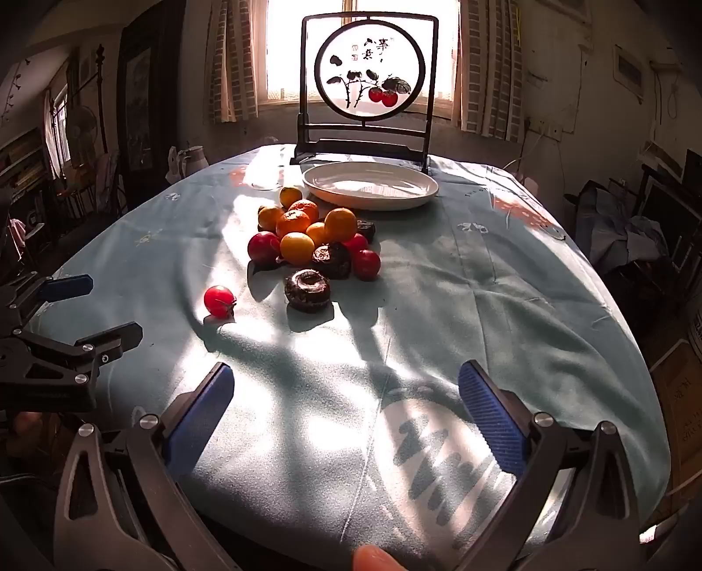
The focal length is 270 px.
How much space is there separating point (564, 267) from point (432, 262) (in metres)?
0.223

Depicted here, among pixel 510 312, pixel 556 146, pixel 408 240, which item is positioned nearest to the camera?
pixel 510 312

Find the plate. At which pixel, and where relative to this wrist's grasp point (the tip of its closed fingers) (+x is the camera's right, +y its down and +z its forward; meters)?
(370, 186), offset (0.046, -0.236, 0.385)

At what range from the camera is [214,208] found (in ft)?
1.426

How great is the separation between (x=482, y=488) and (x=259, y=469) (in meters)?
0.132

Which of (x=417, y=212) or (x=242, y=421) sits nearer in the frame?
(x=242, y=421)

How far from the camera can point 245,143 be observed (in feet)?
4.312

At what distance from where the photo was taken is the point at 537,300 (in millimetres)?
234

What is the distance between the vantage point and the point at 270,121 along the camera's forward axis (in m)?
1.217

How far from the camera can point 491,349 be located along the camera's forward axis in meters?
0.207

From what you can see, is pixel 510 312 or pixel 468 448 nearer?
pixel 468 448

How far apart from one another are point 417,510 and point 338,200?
1.295 feet

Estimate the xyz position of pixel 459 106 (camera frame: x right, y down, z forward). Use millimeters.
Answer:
(485, -779, 901)

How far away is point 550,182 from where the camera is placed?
1008mm

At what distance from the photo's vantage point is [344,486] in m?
0.118

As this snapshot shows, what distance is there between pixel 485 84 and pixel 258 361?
3.974ft

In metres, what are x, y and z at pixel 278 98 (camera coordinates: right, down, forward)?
(-0.361, -0.989, 1.133)

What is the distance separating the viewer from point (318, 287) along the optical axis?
0.819 ft
